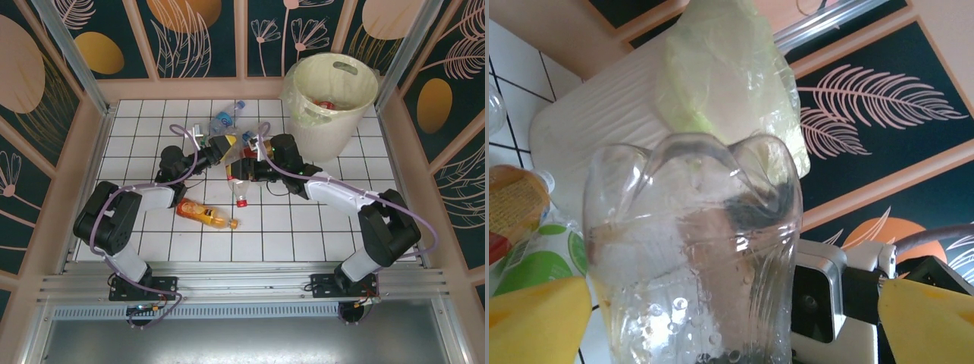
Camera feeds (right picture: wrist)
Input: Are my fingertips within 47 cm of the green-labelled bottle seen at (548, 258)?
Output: yes
